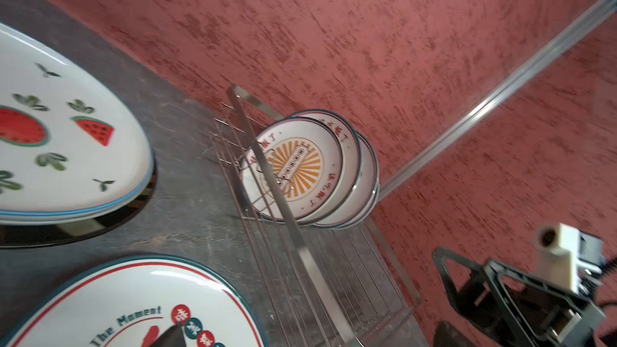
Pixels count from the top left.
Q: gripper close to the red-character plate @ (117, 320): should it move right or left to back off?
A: right
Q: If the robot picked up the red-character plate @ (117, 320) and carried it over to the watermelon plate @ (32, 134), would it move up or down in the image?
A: up
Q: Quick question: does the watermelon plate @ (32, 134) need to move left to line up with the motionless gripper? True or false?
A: False.
